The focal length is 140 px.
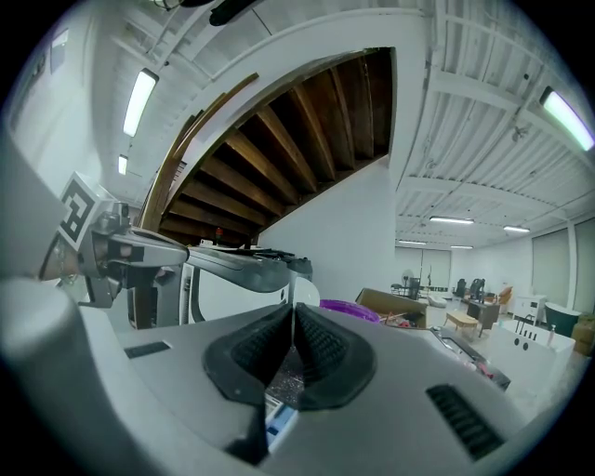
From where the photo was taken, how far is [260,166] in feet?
3.62

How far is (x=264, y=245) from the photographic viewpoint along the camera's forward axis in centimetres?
195.0

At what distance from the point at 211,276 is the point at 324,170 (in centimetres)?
145.9

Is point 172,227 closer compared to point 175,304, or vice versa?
point 175,304

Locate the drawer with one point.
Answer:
[280,421]

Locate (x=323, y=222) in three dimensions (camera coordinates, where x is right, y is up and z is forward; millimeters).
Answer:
(312, 152, 1678)

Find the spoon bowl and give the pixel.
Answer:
[303, 290]

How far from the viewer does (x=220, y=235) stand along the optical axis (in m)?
1.41

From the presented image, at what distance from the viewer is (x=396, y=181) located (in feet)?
5.65

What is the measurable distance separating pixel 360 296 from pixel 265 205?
1.30 m

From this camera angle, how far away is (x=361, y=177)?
1.57 m

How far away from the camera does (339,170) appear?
1.61m

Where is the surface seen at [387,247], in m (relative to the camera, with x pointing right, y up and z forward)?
(0.999, -0.142, 1.420)

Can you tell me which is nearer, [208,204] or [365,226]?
[208,204]

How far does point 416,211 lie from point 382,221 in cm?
235.5

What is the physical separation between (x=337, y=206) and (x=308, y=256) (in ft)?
2.30

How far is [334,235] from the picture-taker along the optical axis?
162.1 cm

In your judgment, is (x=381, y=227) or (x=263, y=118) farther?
(x=381, y=227)

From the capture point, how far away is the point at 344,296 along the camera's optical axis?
59.42 inches
